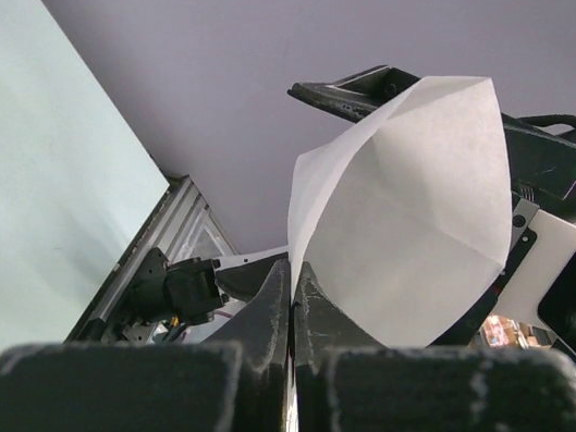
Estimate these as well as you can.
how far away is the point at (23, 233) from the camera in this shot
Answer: Approximately 50 centimetres
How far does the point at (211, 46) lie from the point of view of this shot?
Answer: Approximately 72 centimetres
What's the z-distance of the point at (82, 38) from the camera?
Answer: Approximately 73 centimetres
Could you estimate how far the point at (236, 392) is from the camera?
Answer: Approximately 4 centimetres
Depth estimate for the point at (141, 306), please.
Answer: Approximately 61 centimetres
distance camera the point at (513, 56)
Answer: Approximately 68 centimetres
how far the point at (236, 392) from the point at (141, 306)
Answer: Approximately 62 centimetres
